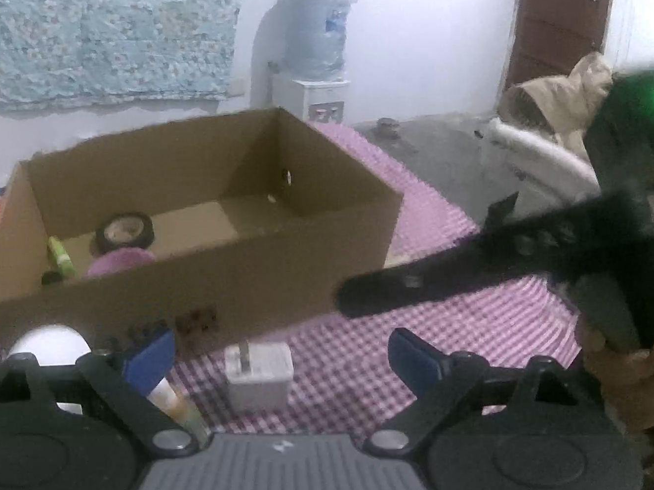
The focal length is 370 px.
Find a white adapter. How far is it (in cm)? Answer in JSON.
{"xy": [260, 376], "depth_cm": 23.8}
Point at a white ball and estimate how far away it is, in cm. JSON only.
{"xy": [50, 345], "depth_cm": 16.4}
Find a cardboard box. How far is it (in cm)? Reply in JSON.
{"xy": [199, 290], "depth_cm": 24.5}
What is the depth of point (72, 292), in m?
0.199
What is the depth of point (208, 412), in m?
0.257
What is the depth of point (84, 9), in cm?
98.2
